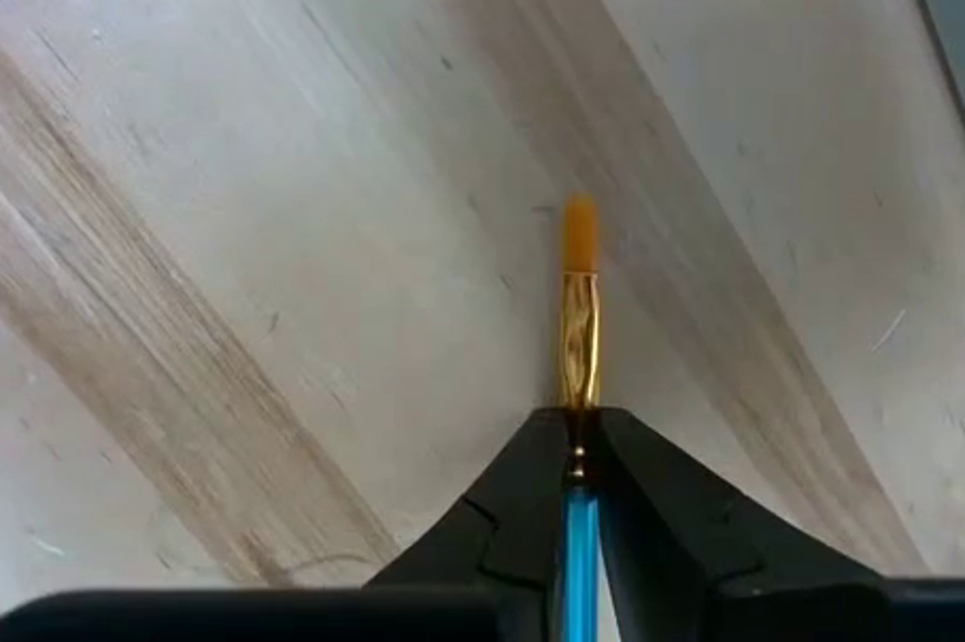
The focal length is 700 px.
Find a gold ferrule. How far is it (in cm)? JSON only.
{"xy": [581, 315], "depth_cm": 10.4}
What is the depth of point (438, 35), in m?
0.096
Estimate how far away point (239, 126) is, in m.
0.097
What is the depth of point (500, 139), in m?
0.099
